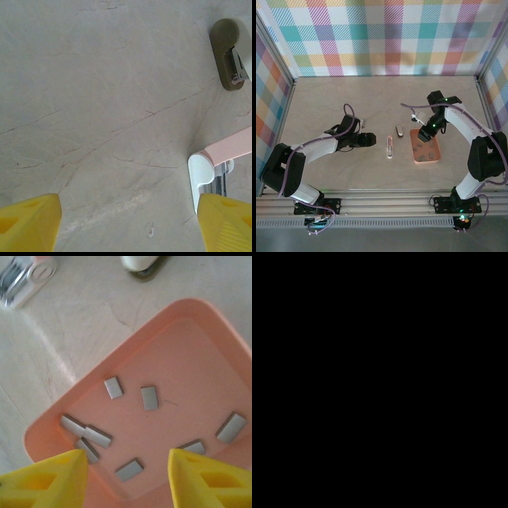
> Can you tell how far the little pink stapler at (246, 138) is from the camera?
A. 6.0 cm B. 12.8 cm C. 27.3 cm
B. 12.8 cm
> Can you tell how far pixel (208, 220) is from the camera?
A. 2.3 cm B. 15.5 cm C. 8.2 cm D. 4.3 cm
C. 8.2 cm
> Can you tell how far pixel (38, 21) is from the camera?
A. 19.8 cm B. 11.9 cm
B. 11.9 cm
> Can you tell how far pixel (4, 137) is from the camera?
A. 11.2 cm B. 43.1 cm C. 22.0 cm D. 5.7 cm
A. 11.2 cm
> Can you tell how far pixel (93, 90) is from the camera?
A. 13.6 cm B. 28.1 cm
A. 13.6 cm
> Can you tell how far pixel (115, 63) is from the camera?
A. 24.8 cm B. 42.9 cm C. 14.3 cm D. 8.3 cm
C. 14.3 cm
